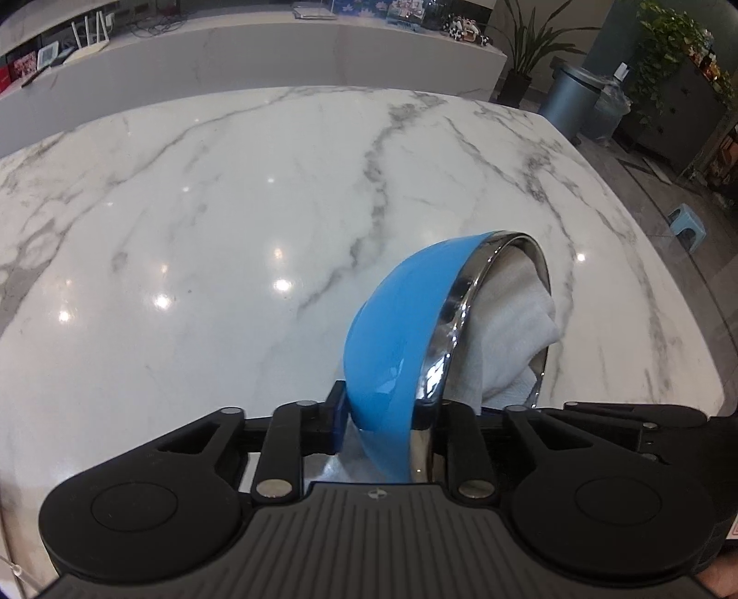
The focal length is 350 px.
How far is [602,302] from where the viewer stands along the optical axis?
297 mm

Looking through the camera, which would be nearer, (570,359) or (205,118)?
(570,359)

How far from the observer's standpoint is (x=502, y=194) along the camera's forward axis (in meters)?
0.345

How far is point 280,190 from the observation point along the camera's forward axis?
0.918 ft

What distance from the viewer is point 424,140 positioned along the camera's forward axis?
37.0 centimetres

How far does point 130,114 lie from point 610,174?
6.676 ft

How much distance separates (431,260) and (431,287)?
0.058 ft

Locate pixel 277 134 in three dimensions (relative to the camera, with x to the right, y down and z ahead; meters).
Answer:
(-0.105, -0.184, 0.324)

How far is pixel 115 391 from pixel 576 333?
0.356 m

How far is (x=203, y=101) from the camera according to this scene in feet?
1.131

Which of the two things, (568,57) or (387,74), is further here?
(568,57)

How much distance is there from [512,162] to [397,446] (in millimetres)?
407

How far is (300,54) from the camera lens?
3.422 feet

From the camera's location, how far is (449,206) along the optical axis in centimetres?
31.2

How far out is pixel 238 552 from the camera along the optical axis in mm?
42

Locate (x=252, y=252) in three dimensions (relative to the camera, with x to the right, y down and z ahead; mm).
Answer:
(-92, -41, 241)

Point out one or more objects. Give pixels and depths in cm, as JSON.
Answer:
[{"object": "tilted bowl", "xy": [396, 332], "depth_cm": 11.4}]

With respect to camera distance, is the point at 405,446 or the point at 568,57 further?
the point at 568,57
